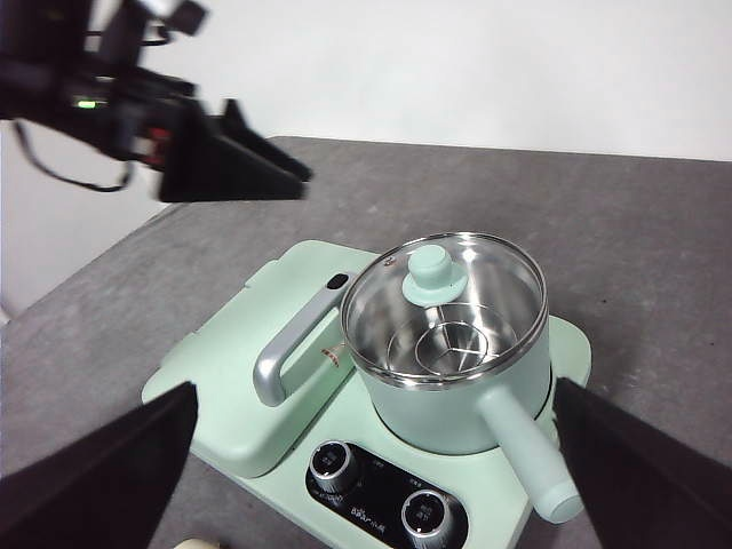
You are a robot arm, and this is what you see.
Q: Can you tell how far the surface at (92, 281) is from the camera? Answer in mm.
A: 838 mm
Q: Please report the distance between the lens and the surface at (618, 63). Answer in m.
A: 0.664 m
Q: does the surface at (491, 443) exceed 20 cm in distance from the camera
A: yes
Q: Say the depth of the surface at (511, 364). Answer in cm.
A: 34.2 cm
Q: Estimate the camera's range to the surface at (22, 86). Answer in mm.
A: 290 mm
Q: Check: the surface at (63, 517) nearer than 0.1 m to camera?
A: yes
